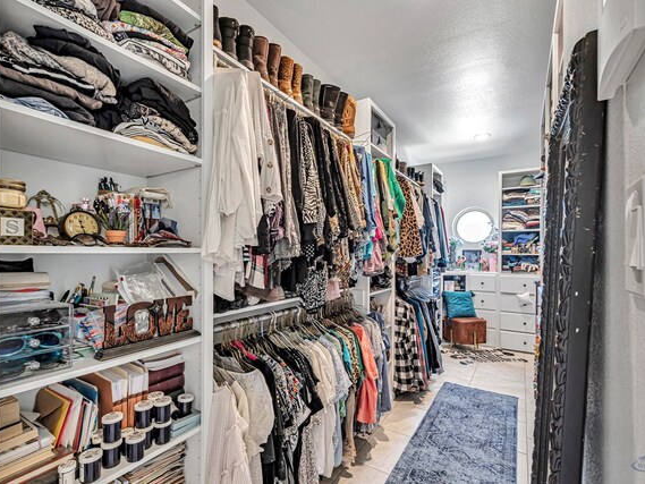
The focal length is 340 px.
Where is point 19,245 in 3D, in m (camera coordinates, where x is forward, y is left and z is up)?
(0.81, 0.75, -0.01)

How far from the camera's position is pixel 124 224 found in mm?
1156

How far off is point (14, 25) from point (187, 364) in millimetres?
1189

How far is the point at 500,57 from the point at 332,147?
1718 mm

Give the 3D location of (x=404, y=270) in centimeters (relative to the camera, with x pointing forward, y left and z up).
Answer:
(323, -77, -27)

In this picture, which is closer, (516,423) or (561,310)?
(561,310)

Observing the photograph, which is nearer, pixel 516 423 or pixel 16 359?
pixel 16 359

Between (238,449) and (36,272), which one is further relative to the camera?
(238,449)

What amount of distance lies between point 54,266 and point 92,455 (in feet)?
2.03

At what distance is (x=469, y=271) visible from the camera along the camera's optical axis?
511cm

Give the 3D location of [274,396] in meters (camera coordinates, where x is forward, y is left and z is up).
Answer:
(1.43, 0.20, -0.65)

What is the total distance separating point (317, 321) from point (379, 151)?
1.43 meters

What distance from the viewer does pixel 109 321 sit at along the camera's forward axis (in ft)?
3.43

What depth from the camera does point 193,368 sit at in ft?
4.23

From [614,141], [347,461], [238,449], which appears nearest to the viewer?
[614,141]

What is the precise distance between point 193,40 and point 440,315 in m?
4.32

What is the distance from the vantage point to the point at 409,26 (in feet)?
7.06

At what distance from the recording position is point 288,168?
1.47 metres

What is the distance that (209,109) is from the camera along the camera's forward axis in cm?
128

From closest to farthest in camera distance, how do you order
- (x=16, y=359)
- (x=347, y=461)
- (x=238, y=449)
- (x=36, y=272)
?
(x=16, y=359)
(x=36, y=272)
(x=238, y=449)
(x=347, y=461)

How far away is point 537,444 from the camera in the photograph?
3.20 ft

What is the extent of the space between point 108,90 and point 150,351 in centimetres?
84

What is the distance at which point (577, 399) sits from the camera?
57cm
